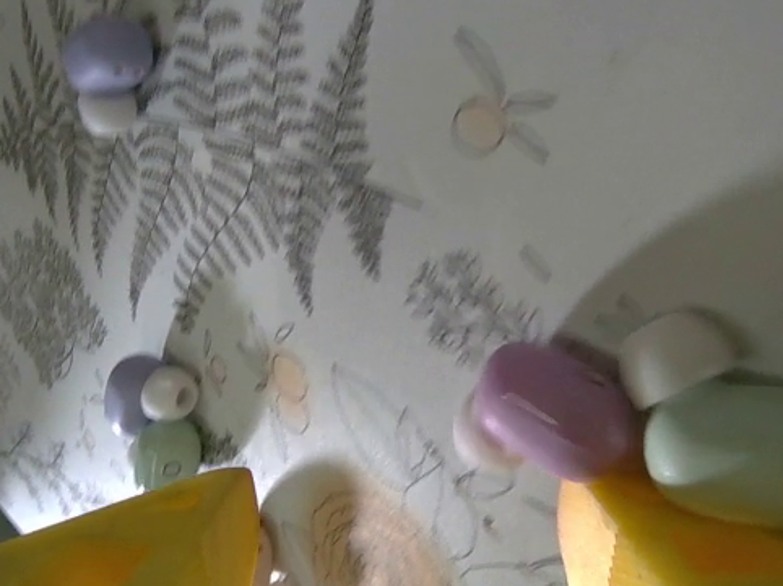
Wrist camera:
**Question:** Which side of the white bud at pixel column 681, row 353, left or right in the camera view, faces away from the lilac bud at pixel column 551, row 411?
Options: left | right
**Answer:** right

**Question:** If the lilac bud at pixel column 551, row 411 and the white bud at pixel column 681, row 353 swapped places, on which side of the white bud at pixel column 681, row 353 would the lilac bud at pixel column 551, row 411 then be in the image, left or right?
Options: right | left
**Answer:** right

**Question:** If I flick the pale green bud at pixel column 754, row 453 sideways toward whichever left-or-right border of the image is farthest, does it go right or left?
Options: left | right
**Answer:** left

